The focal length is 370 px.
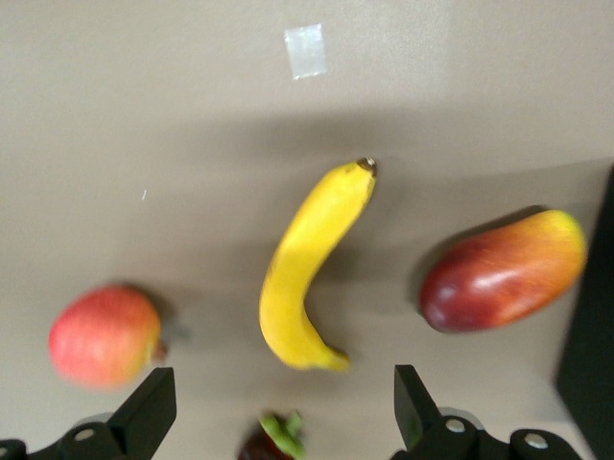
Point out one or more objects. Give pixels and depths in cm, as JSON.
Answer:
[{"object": "banana", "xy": [307, 273], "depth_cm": 26.9}, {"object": "pinkish-red fruit", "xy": [105, 336], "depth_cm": 27.2}]

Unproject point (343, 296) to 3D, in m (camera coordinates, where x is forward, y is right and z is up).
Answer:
(0.316, 0.029, -0.053)

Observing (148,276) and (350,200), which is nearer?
(350,200)

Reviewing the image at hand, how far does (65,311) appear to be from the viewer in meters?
0.279

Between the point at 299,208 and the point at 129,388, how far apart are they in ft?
0.872

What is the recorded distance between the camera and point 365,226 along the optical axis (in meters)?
0.289

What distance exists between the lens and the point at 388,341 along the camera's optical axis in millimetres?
332

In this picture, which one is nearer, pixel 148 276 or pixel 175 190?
pixel 175 190

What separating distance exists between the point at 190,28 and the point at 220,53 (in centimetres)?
2.4

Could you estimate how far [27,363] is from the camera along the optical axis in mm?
370

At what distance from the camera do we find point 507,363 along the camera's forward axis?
1.100 feet

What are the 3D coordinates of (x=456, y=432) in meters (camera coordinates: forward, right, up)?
(0.101, 0.040, -0.054)

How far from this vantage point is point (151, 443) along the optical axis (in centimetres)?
12.8

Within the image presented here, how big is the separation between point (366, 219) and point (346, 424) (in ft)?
0.733

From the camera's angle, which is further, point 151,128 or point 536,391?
point 536,391

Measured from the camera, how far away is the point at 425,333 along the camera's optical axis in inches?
12.84

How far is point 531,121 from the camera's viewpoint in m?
0.251

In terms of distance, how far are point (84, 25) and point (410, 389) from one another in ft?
0.951
